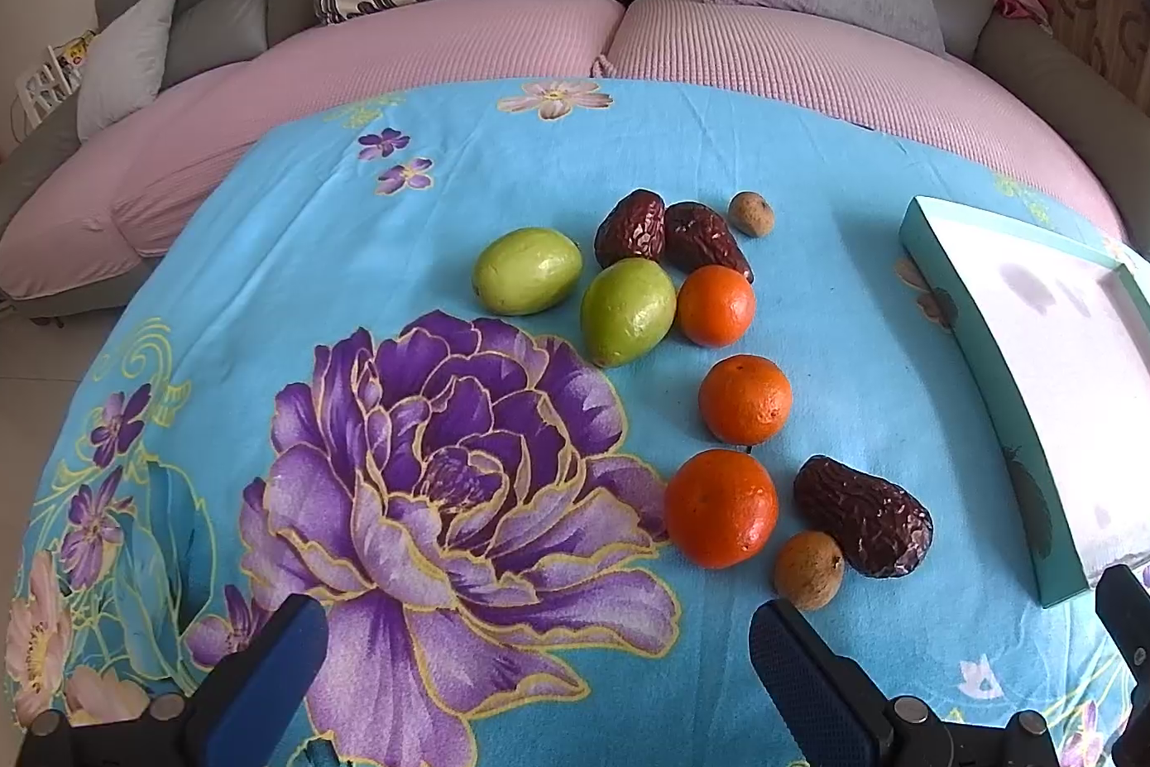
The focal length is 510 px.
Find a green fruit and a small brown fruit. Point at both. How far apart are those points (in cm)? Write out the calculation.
Green fruit: pixel (527, 269), depth ≈ 20.6 cm
Small brown fruit: pixel (807, 568), depth ≈ 14.5 cm
Gap in the image plane ≈ 14.7 cm
Depth gap = 20.6 − 14.5 = 6.1 cm
Distance = √(gap in the image plane² + depth gap²) = √(14.7² + 6.1²) = 15.9 cm
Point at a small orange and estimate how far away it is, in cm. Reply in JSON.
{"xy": [716, 299], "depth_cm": 19.0}
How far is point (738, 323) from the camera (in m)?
0.19
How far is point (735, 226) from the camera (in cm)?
24.1
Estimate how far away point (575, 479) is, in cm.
18.3
